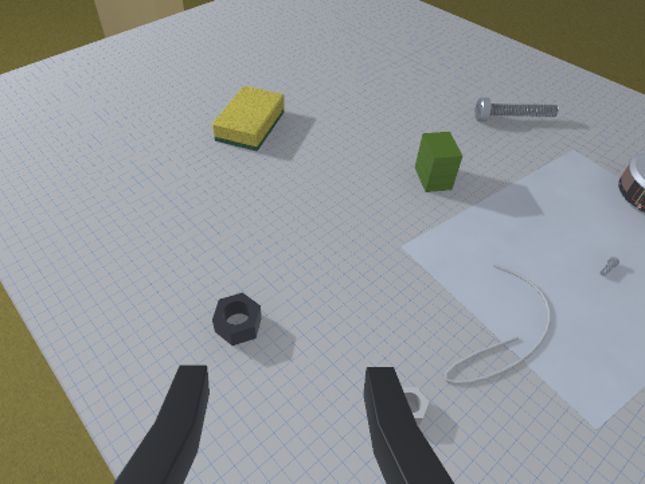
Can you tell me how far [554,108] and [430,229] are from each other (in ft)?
0.889

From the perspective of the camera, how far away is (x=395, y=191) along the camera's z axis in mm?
580

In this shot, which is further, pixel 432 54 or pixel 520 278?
pixel 432 54

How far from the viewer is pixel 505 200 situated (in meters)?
0.576

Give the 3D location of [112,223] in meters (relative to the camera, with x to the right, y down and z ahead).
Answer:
(-0.229, -0.020, 0.529)

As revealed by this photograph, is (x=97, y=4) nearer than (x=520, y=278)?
No

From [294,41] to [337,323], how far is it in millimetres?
533

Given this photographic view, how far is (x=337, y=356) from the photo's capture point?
0.437 meters

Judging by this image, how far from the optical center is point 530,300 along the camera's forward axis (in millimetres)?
486

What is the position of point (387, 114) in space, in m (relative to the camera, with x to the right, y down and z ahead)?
(0.087, -0.171, 0.679)

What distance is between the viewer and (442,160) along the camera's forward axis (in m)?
0.548

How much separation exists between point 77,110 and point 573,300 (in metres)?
0.642

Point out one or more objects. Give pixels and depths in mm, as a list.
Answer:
- block (438, 162): 548 mm
- bolt (609, 265): 509 mm
- nut (234, 308): 453 mm
- sponge (249, 117): 618 mm

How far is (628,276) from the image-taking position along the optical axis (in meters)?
0.511

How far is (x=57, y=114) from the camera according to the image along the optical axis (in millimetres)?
655

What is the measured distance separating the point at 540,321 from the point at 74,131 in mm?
590

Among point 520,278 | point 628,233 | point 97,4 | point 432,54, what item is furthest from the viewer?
point 97,4

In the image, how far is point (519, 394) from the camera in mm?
423
